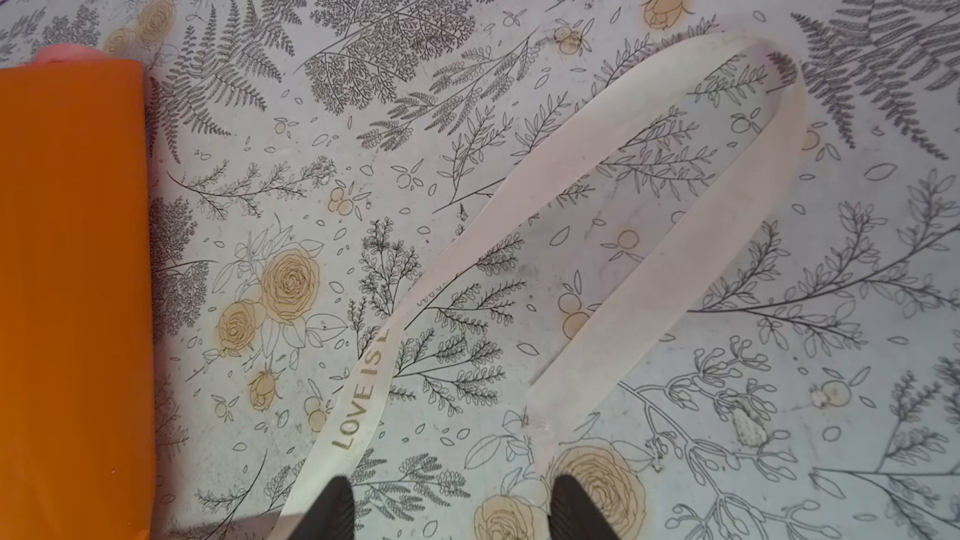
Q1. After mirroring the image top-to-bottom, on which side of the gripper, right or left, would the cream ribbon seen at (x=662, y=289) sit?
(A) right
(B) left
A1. (A)

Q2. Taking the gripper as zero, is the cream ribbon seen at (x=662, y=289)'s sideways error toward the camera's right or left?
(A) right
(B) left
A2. (A)

